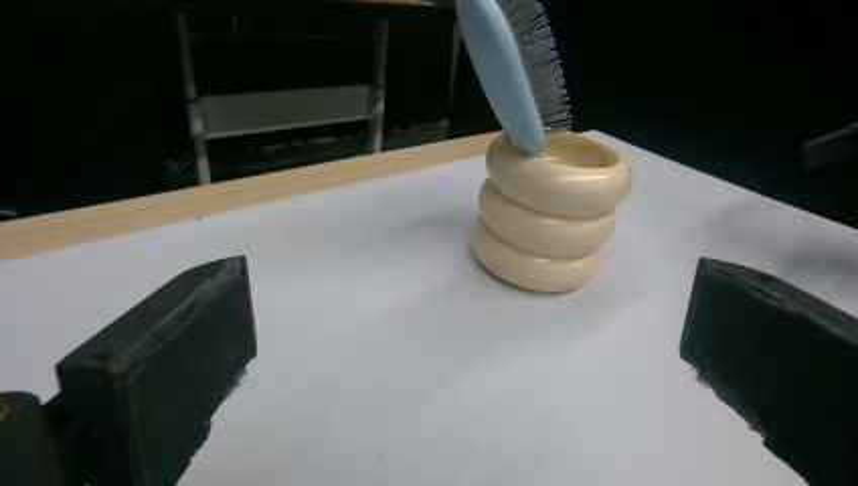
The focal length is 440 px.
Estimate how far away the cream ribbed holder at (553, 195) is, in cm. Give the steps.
Physical size ≈ 9.5 cm
Edge pixels: (481, 199), (614, 222)
Size in the image = sqrt((614 - 481)^2 + (222 - 199)^2) = 135 px
Depth = focal length * physical size / size in the image = 440 * 9.5 / 135 = 31.0 cm
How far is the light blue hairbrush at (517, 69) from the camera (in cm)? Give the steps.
Physical size ≈ 4.3 cm
Edge pixels: (482, 83), (554, 56)
Size in the image = sqrt((554 - 482)^2 + (83 - 56)^2) = 77 px
Depth = focal length * physical size / size in the image = 440 * 4.3 / 77 = 24.6 cm
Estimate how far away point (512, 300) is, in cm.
31.7
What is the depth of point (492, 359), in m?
0.268
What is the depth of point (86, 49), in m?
1.077
